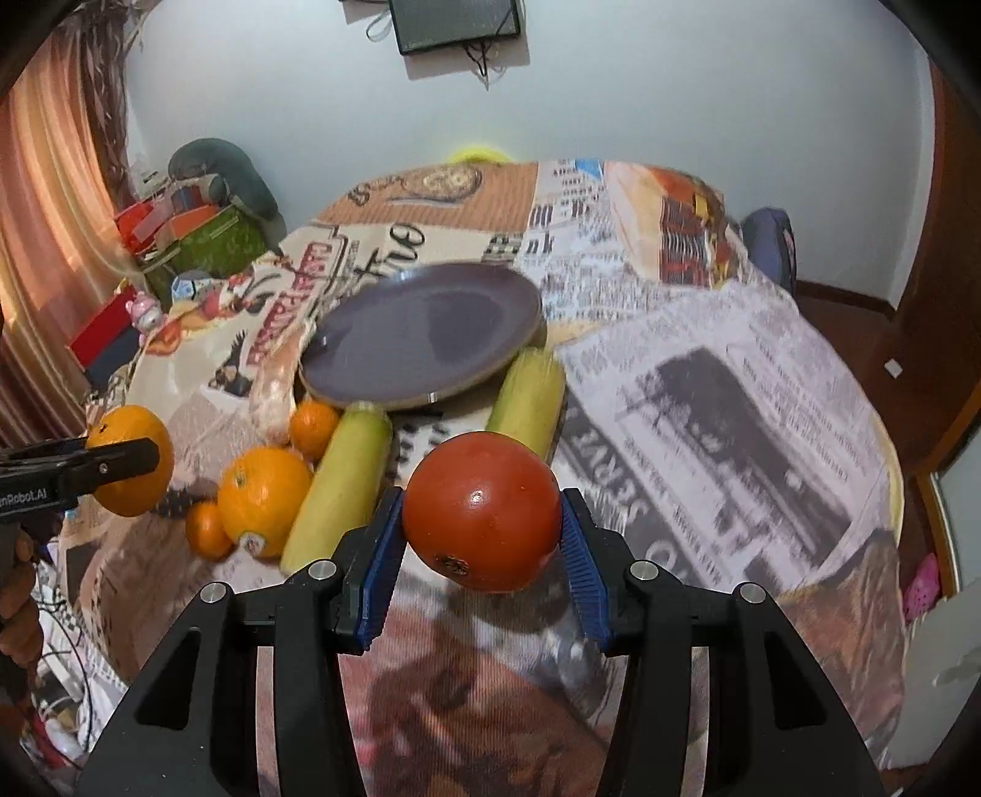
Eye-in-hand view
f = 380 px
Q: The tomato near column 482, row 507 — how wide is it in reality?
A. 0.046 meters B. 0.098 meters
A: A.
